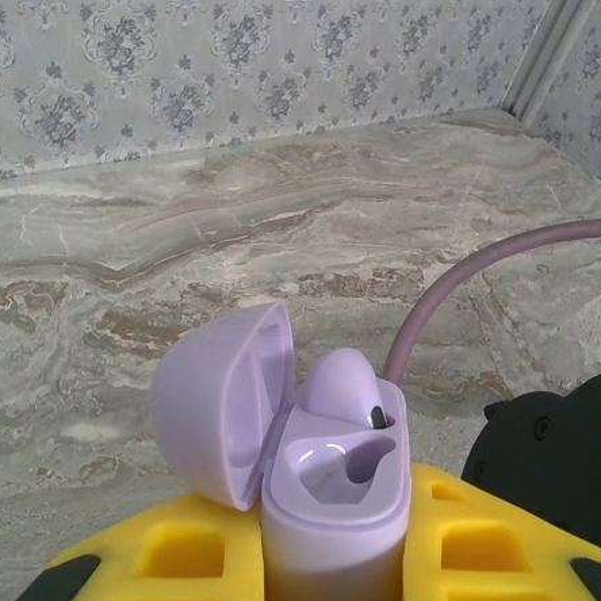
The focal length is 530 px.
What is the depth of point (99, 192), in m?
0.471
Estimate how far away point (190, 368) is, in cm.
7.1
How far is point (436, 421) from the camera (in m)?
0.383
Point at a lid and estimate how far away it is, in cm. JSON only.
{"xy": [224, 382], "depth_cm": 6.7}
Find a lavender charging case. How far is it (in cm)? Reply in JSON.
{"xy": [241, 436], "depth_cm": 7.3}
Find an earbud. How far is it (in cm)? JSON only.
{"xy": [340, 389], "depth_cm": 8.7}
